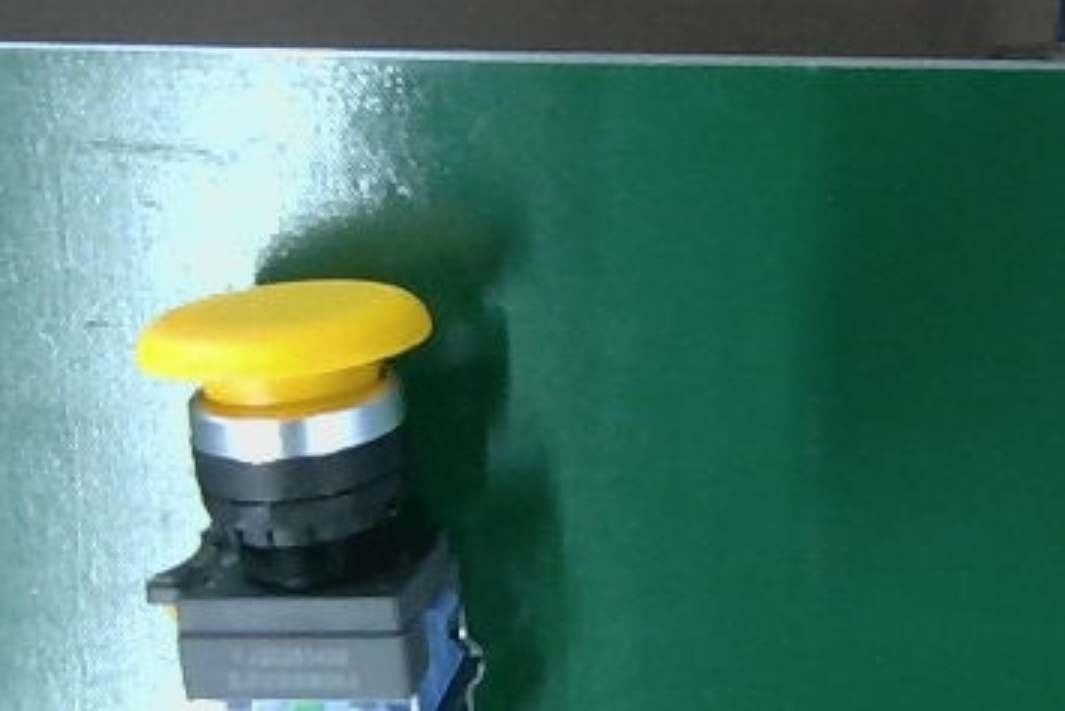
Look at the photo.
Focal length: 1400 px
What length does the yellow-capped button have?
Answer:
About 1.5 in.
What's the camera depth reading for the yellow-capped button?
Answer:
About 7.3 in.
